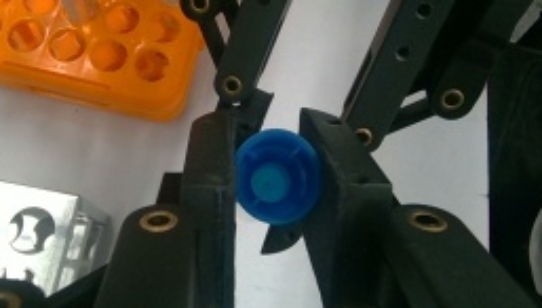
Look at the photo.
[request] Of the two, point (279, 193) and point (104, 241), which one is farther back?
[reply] It's point (104, 241).
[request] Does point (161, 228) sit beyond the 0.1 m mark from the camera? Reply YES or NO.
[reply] NO
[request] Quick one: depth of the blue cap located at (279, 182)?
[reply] Somewhere near 0.086 m.
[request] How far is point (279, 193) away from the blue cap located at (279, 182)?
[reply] Close to 0.002 m.
